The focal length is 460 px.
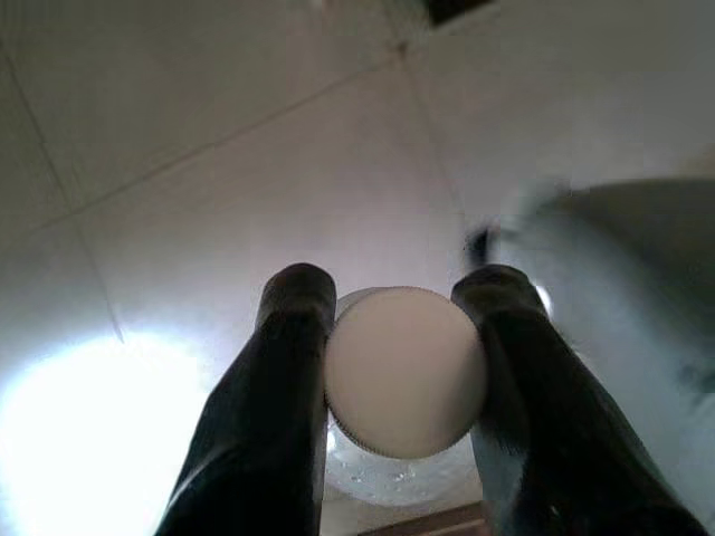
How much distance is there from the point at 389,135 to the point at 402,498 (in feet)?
1.77

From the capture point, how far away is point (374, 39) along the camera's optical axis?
57.3 cm

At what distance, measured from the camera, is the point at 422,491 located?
0.10 meters

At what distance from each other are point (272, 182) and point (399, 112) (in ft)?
0.64

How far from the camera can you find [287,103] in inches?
23.64

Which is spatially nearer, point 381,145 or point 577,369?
point 577,369

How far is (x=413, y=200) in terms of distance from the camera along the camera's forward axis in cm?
59.7

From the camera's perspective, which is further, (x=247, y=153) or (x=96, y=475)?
(x=96, y=475)

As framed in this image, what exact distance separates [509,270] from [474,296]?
1.2 centimetres

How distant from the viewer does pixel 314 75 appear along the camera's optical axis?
1.933ft

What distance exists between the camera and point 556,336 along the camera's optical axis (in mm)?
73

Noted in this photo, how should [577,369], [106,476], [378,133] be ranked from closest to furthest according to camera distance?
[577,369]
[378,133]
[106,476]

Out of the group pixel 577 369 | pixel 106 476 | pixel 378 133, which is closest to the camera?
pixel 577 369

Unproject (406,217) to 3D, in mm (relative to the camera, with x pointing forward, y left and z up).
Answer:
(602, -60, 66)

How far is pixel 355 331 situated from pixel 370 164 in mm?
542

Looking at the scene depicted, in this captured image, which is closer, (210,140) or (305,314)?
(305,314)

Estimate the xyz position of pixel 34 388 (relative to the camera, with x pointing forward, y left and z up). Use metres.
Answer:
(0.757, 0.548, -0.204)

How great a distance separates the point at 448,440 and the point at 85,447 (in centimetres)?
87.6

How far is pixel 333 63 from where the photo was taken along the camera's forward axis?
58.4cm

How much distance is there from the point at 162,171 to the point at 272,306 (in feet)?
2.09

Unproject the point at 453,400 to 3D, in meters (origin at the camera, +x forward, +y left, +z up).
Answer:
(0.075, -0.015, -0.022)

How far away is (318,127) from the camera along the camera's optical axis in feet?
1.97

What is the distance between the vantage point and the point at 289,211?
62.5 centimetres
